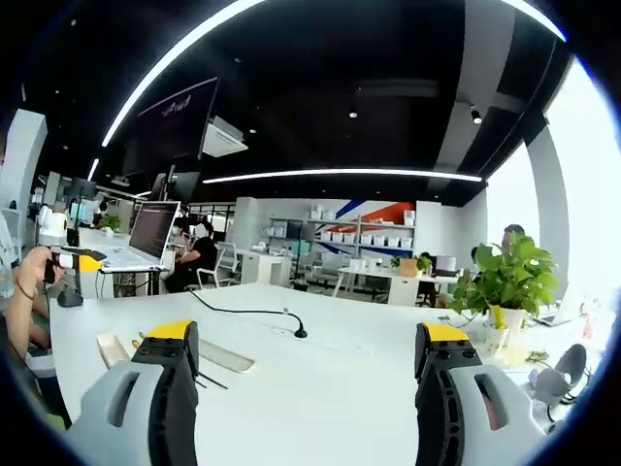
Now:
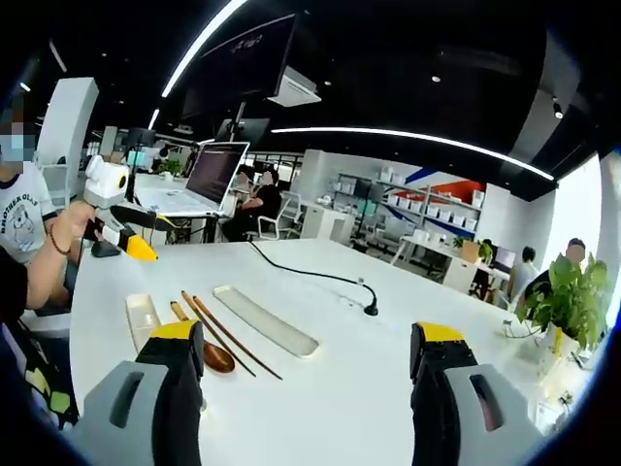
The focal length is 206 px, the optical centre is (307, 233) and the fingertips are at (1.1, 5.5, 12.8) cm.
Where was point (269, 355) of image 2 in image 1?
[214, 373]
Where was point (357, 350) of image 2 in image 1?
[290, 364]
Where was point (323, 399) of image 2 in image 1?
[264, 400]
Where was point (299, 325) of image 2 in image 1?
[237, 351]
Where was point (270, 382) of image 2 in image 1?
[218, 391]
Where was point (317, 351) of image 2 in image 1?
[255, 368]
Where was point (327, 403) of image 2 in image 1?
[268, 403]
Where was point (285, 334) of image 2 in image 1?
[226, 357]
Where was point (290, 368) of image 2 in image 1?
[234, 381]
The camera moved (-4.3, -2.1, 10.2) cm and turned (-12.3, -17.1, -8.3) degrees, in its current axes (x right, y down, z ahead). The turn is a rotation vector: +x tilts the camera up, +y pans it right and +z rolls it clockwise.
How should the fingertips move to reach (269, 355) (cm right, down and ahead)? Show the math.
Same point in image 1: (214, 373)
Lens distortion: too large to triangulate
Depth ≈ 27.0 cm
Right of the camera ≈ -5.8 cm
Down from the camera ≈ 18.7 cm
From the fingertips = (right, down, depth) - fingertips = (-5.8, 18.7, 27.0) - (1.1, 5.5, 12.8) = (-6.9, 13.2, 14.2) cm
Between the fingers? no
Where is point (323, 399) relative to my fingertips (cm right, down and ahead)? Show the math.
Same point in image 1: (264, 400)
Lens distortion: large, but it mostly cancels out here
Corrected for the turn = (264, 400) rotated by (12.3, 17.1, 8.3) degrees = (310, 331)
Parallax in y = 331 - 399 = -68 px
Pixels from centre = 331 - 233 = 98 px
Depth = (focal length × move down - pixels from centre × move ahead) / parallax = (206 × (-2.1) - 98 × 10.2) / (-68) = (-432.6 - 999.6) / (-68) = -1432.2 / (-68) = 21.1 cm
Right of the camera ≈ 2.2 cm
Down from the camera ≈ 22.6 cm
From the fingertips = (right, down, depth) - fingertips = (2.2, 22.6, 21.1) - (1.1, 5.5, 12.8) = (1.1, 17.1, 8.3) cm
Between the fingers? no
